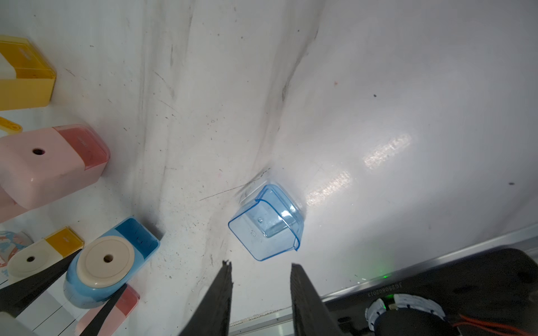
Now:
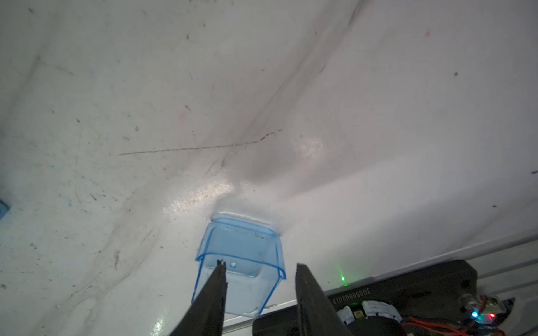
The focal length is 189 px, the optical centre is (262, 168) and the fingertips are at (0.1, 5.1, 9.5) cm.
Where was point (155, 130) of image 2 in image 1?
[210, 185]
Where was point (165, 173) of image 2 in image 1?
[220, 206]
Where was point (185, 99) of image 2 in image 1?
[218, 166]
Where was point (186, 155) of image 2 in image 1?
[227, 194]
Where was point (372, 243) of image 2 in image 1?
[381, 236]
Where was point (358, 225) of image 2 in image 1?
[358, 223]
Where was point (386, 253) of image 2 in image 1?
[403, 245]
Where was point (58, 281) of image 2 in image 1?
[190, 274]
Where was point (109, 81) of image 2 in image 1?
[188, 167]
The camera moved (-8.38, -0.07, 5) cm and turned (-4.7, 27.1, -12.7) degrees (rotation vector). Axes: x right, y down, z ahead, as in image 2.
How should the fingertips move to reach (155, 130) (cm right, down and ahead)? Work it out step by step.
Match in image 1: (210, 185)
Lens distortion: small
With the camera's turn undone = (210, 185) rotated by (4.7, -27.1, 12.7) degrees = (88, 144)
Parallax in x = 88 − 155 = -67 px
Pixels from centre = 88 − 262 = -174 px
Depth = (focal length × move right − pixels from centre × move ahead) ÷ parallax = (189 × (-8.38) − (-174) × 5) ÷ (-67) = (-1583.82 − (-870)) ÷ (-67) = -713.82 ÷ (-67) = 10.7 cm
Right of the camera = (x − centre x) × depth ÷ focal length = (155 − 262) × 10.7 ÷ 189 = -6.1 cm
Down from the camera = (y − centre y) × depth ÷ focal length = (130 − 168) × 10.7 ÷ 189 = -2.2 cm
Offset = (right, down, depth) − fingertips = (-6.1, -2.2, 10.7) − (0.1, 5.1, 9.5) = (-6.2, -7.3, 1.2) cm
Is that point where the fingertips would close? no
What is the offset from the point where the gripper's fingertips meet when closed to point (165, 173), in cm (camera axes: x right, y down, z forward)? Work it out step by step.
Match in image 1: (220, 206)
Lens distortion: small
With the camera's turn undone = (220, 206) rotated by (4.7, -27.1, 12.7) degrees = (99, 174)
Parallax in x = 99 − 165 = -66 px
Pixels from centre = 99 − 262 = -163 px
Depth = (focal length × move right − pixels from centre × move ahead) ÷ parallax = (189 × (-8.38) − (-163) × 5) ÷ (-66) = (-1583.82 − (-815)) ÷ (-66) = -768.82 ÷ (-66) = 11.6 cm
Right of the camera = (x − centre x) × depth ÷ focal length = (165 − 262) × 11.6 ÷ 189 = -6.0 cm
Down from the camera = (y − centre y) × depth ÷ focal length = (173 − 168) × 11.6 ÷ 189 = 0.3 cm
Offset = (right, down, depth) − fingertips = (-6.0, 0.3, 11.6) − (0.1, 5.1, 9.5) = (-6.1, -4.8, 2.1) cm
Is that point where the fingertips would close? no
